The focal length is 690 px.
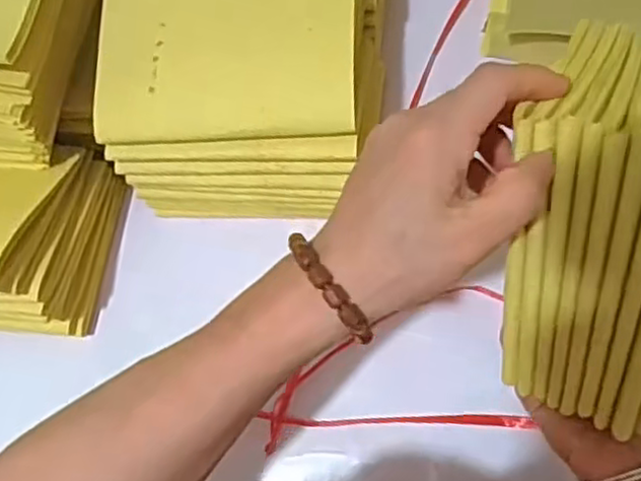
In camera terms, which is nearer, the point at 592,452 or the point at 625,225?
the point at 625,225

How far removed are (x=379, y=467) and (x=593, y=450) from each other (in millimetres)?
155

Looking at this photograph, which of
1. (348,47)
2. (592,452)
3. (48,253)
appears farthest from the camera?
(48,253)

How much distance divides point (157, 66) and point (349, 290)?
0.234m

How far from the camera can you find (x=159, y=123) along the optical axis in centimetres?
43.1

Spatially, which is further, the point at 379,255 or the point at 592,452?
the point at 592,452

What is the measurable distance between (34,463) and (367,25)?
326mm

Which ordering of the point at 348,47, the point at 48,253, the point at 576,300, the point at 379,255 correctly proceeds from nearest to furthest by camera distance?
the point at 379,255 < the point at 576,300 < the point at 348,47 < the point at 48,253

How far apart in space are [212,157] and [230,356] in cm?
19.3

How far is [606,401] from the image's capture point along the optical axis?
1.097 ft

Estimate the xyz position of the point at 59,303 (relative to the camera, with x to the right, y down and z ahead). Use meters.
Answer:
(-0.171, 0.041, 0.476)

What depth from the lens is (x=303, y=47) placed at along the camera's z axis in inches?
16.27

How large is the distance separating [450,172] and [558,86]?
6.5 cm

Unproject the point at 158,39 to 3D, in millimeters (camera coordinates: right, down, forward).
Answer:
(-100, -125, 431)

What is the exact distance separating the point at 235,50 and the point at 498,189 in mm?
228

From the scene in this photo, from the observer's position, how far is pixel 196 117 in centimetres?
42.6

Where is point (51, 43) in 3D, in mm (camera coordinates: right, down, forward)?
(-158, -116, 412)

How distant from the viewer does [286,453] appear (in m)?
0.466

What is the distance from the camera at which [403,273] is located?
0.857ft

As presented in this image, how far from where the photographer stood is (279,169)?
0.441m

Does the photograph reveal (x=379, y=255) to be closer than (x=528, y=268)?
Yes

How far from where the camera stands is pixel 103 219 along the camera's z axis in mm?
513

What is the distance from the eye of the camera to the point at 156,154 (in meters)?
0.452
